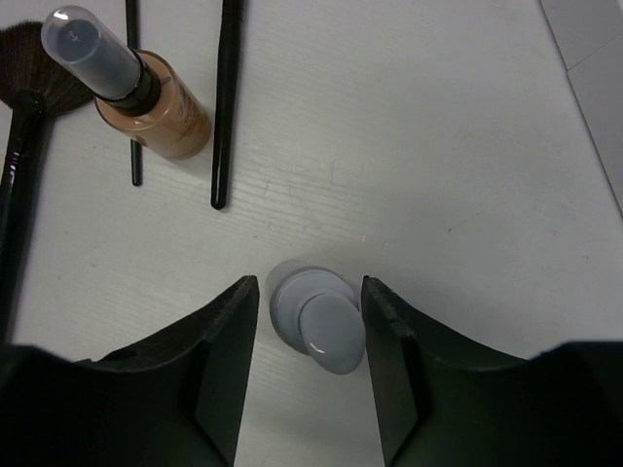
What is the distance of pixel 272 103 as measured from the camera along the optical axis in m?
0.209

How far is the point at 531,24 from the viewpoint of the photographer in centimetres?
20.8

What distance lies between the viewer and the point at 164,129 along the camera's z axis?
0.167 metres

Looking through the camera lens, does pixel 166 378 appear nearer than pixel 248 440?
Yes

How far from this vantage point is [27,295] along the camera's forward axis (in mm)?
207

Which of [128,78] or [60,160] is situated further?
[60,160]

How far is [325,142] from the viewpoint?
0.208 m

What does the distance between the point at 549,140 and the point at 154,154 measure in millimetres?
215

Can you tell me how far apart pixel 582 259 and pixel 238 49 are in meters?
0.217

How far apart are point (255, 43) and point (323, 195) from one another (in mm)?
92

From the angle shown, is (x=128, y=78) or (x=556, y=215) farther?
(x=556, y=215)

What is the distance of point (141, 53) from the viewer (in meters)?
0.158

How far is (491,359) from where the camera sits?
0.069m

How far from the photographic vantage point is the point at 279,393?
203 mm

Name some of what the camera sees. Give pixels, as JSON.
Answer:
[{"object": "small lilac bottle", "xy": [316, 322]}]

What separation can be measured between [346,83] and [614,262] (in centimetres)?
17.4

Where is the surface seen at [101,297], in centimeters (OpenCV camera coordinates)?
(-11.2, 3.5, 20.6)

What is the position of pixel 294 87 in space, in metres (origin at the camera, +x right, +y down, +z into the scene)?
(-0.007, -0.079, 0.209)
